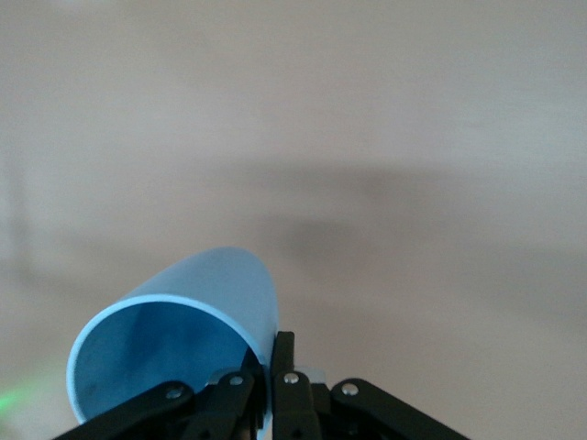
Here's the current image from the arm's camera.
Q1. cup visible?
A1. Yes

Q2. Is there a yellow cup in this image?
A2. No

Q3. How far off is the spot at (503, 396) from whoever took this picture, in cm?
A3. 37.8 cm

